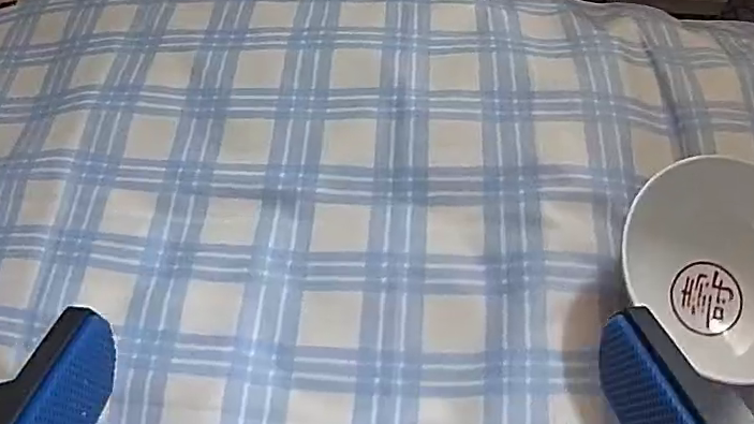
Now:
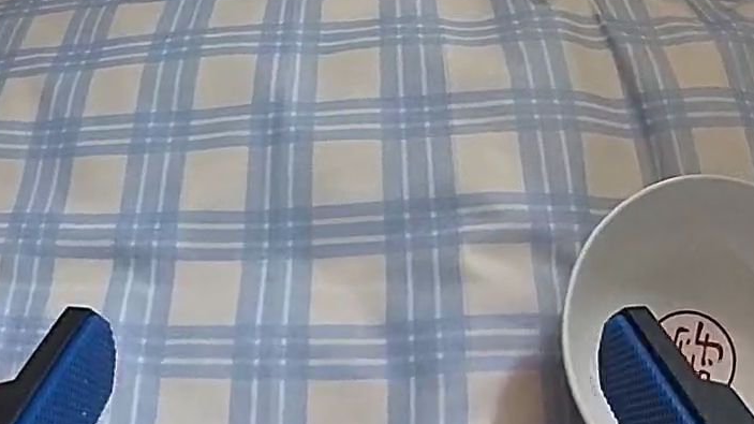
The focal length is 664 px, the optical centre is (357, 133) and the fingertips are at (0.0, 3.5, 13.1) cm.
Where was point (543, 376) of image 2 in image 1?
[601, 299]
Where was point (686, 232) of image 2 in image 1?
[709, 200]
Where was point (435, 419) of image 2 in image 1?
[523, 324]
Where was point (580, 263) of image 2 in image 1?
[630, 218]
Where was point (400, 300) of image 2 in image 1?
[495, 238]
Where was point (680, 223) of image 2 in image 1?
[705, 193]
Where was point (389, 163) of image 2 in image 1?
[487, 139]
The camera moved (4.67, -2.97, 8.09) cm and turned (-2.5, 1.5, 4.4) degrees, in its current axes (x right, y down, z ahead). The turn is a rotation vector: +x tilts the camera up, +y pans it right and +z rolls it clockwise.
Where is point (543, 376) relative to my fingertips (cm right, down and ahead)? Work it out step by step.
In image 1: (601, 299)
Lens distortion: significant, but it mostly cancels in the depth
With the camera's turn undone = (601, 299) rotated by (2.5, -1.5, -4.4) degrees = (590, 249)
Shift in y = 249 - 376 = -127 px
Pixels from centre = 249 - 133 = 116 px
Depth = (focal length * move down - pixels from centre * move ahead) / shift = (664 * (-2.97) - 116 * 8.09) / (-127) = (-1972.08 - 938.44) / (-127) = -2910.52 / (-127) = 22.9 cm
Right of the camera: about 6.9 cm
Down from the camera: about 9.1 cm
From the fingertips = (right, down, depth) - fingertips = (6.9, 9.1, 22.9) - (0.0, 3.5, 13.1) = (6.9, 5.6, 9.8) cm
Between the fingers? no
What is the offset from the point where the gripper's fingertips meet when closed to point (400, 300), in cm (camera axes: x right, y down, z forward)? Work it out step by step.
In image 1: (495, 238)
Lens distortion: small
With the camera's turn undone = (495, 238) rotated by (2.5, -1.5, -4.4) degrees = (483, 198)
Shift in y = 198 - 300 = -102 px
Pixels from centre = 198 - 133 = 65 px
Depth = (focal length * move down - pixels from centre * move ahead) / shift = (664 * (-2.97) - 65 * 8.09) / (-102) = (-1972.08 - 525.85) / (-102) = -2497.93 / (-102) = 24.5 cm
Right of the camera = (x - centre x) * depth / focal length = (400 - 357) * 24.5 / 664 = 1.6 cm
Down from the camera = (y - centre y) * depth / focal length = (300 - 133) * 24.5 / 664 = 6.2 cm
From the fingertips = (right, down, depth) - fingertips = (1.6, 6.2, 24.5) - (0.0, 3.5, 13.1) = (1.6, 2.7, 11.4) cm
Between the fingers? no
